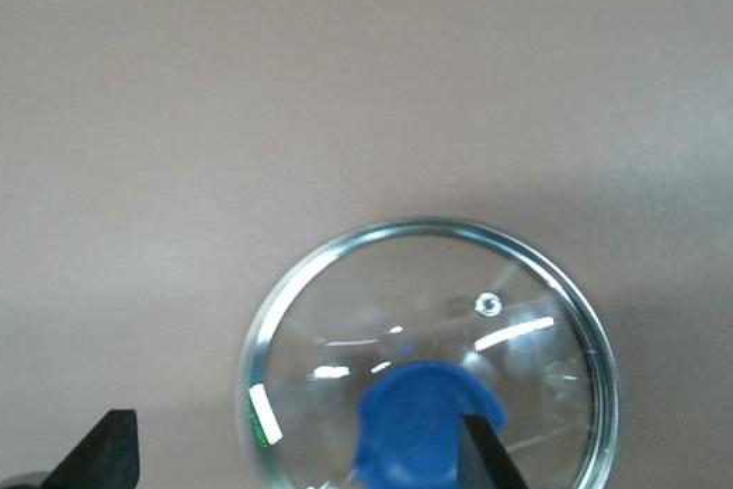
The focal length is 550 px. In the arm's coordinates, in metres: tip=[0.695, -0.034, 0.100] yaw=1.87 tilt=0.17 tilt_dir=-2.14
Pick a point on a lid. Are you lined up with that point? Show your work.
Lid: pixel (410, 325)
Going straight down, the gripper lands at: (333, 379)
Gap right in the image ≈ 0.036 m
Gap up in the image ≈ 0.025 m
Image right, in the arm's axes = (cos(yaw), sin(yaw)) = (cos(1.87), sin(1.87)) = (-0.295, 0.956)
Image up, in the arm's axes = (-sin(yaw), cos(yaw)) = (-0.956, -0.295)
Move = gap right × image right + gap up × image up = 0.036 × (-0.295, 0.956) + 0.025 × (-0.956, -0.295) = (-0.035, 0.027) m
Goal = tip + move = (0.695, -0.034) + (-0.035, 0.027) = (0.660, -0.007) m
Length of the move = √((-0.035)² + 0.027²) = 0.044 m
Lined up (within 0.02 m)? 0.044 ≥ 0.02, so no
